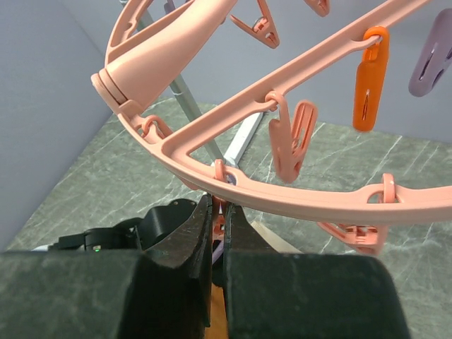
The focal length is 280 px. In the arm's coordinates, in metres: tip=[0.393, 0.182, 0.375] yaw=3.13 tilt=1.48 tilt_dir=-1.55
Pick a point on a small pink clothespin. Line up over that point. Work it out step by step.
Small pink clothespin: pixel (263, 31)
Going straight down, the gripper lands at: (221, 202)
Error right in the picture: about 0.030 m
Error up in the picture: about 0.173 m
Picture right, in the arm's axes = (cos(yaw), sin(yaw)) = (cos(3.13), sin(3.13)) = (-1.000, 0.012)
Picture up, in the arm's axes = (-sin(yaw), cos(yaw)) = (-0.012, -1.000)
Move = error right * picture right + error up * picture up = 0.030 * (-1.000, 0.012) + 0.173 * (-0.012, -1.000) = (-0.032, -0.173) m
Goal = tip + move = (0.393, 0.182) + (-0.032, -0.173) = (0.361, 0.009) m
Length of the move = sqrt((-0.032)^2 + (-0.173)^2) = 0.176 m
Already lined up (within 0.02 m)? 0.176 >= 0.02, so no
